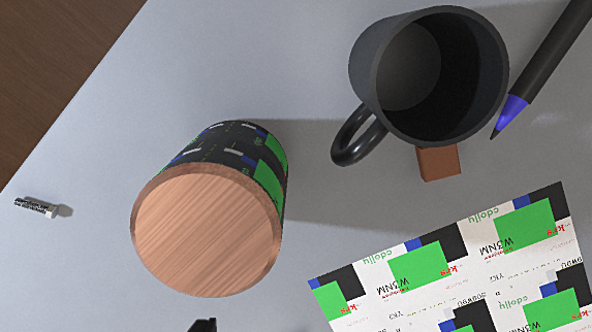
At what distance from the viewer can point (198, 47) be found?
10.83 inches

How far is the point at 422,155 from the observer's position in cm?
28.0

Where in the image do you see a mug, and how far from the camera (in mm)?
(424, 79), 275 mm

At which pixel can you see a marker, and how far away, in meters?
(552,52), 0.257 meters

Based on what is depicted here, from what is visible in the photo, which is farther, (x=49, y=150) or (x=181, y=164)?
(x=49, y=150)

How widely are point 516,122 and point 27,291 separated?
40.3 cm

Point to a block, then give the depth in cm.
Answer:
(438, 162), 28.2 cm

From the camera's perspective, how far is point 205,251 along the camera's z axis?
0.198 metres

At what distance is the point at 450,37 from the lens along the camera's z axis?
0.773 ft

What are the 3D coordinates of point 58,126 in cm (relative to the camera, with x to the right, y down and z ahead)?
(-16.9, -2.8, 29.3)

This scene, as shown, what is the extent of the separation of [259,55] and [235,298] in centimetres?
19.6

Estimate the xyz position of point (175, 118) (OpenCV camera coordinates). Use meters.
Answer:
(-0.086, -0.034, 0.290)

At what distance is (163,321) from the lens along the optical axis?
343 mm

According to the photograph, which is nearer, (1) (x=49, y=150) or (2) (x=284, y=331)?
(1) (x=49, y=150)

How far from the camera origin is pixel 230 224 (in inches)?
7.61

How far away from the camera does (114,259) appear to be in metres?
0.325

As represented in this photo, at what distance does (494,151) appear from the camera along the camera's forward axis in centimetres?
29.4

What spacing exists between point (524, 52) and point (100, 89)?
11.50 inches

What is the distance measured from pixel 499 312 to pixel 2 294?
0.412 meters

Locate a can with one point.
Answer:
(214, 211)
